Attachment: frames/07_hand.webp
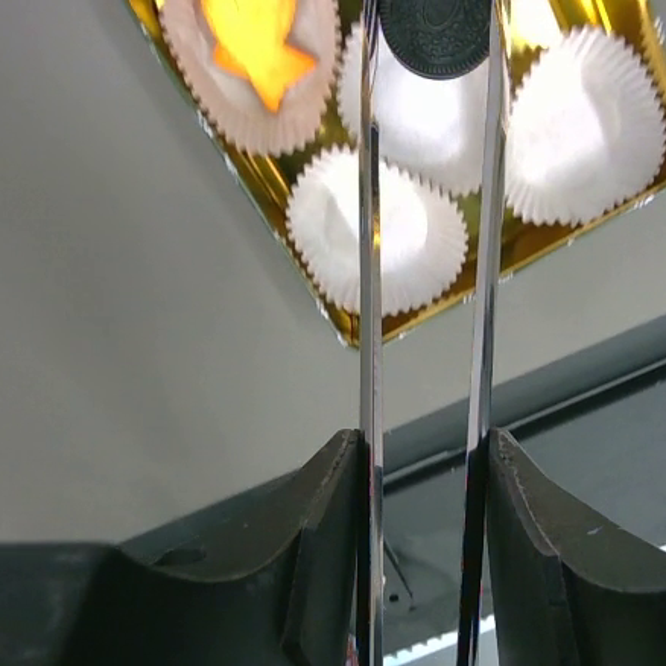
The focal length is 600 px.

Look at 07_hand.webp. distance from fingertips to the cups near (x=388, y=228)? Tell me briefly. 14.0 centimetres from the fingertips.
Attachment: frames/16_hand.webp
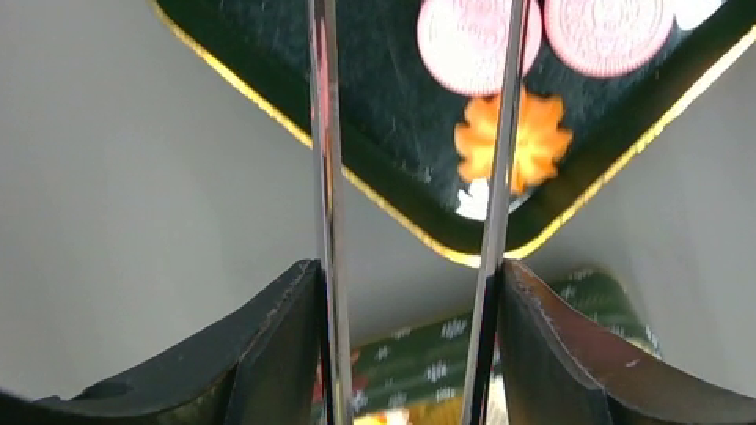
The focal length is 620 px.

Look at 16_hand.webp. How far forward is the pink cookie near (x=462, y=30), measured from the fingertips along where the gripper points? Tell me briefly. 10.6 centimetres forward.
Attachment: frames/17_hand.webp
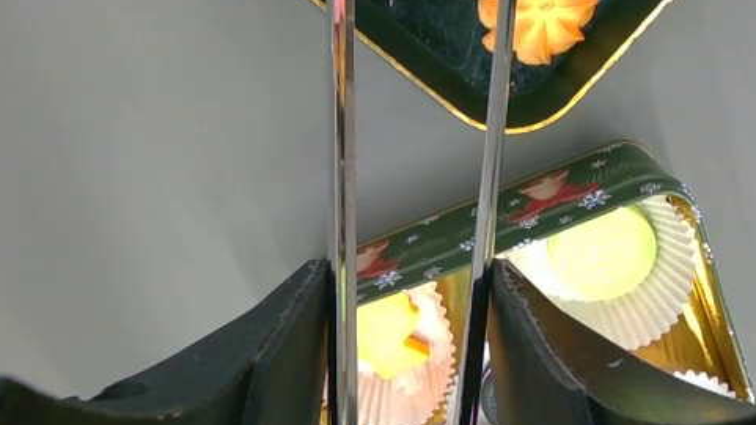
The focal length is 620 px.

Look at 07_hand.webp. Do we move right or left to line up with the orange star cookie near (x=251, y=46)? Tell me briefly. Left for the orange star cookie near (x=251, y=46).
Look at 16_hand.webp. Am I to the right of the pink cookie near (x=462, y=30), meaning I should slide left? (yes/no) No
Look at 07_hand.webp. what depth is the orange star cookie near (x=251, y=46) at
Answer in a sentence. It's about 23.9 centimetres away.
